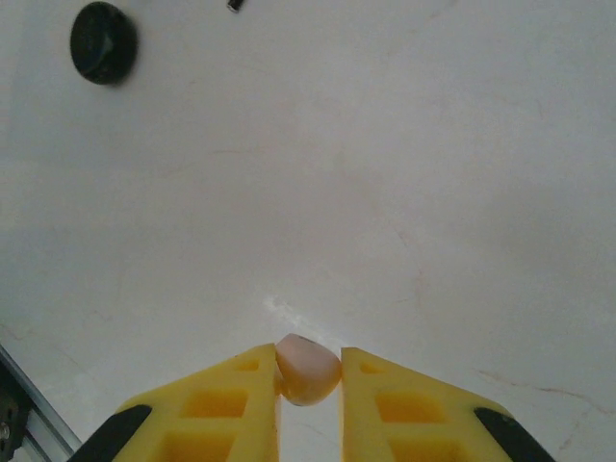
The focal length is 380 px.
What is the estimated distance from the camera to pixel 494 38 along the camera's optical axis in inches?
5.67

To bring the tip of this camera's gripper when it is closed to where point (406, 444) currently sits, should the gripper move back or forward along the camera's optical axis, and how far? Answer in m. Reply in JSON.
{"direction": "back", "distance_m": 0.037}

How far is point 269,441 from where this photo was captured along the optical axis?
61 millimetres

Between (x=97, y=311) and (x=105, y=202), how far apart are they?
0.261 feet

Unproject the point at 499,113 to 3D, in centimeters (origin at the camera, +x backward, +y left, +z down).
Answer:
(-14.4, -7.5, -4.5)

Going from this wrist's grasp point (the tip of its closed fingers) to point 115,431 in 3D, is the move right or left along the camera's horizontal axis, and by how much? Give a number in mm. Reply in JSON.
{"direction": "left", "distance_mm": 30}

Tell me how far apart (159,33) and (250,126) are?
0.095 meters

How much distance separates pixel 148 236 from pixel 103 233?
0.155ft

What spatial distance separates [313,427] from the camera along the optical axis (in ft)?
0.620

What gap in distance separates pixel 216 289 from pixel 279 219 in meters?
0.059

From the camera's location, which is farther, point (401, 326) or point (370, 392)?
point (401, 326)

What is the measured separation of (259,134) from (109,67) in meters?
0.113

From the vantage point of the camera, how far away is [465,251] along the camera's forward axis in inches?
5.98

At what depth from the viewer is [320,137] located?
0.593 feet

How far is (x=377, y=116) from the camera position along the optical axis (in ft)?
0.548

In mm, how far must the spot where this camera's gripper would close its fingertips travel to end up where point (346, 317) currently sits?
86

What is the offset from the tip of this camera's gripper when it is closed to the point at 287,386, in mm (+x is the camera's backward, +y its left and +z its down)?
(12, 5, 0)

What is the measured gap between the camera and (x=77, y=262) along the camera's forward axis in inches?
11.07

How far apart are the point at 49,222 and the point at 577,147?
13.51 inches

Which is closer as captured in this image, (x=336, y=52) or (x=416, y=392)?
(x=416, y=392)

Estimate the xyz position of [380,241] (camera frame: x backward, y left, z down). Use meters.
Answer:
(-0.169, -0.034, 0.005)

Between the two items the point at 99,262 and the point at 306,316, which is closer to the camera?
the point at 306,316

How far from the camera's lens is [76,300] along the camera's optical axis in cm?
28.4

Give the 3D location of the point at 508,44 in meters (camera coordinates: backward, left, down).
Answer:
(-0.142, -0.077, -0.070)

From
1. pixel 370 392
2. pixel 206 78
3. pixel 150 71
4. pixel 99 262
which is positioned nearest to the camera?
pixel 370 392

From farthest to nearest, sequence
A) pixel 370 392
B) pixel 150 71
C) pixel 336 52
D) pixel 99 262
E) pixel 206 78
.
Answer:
pixel 99 262 > pixel 150 71 > pixel 206 78 > pixel 336 52 > pixel 370 392

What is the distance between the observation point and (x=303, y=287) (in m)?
0.189
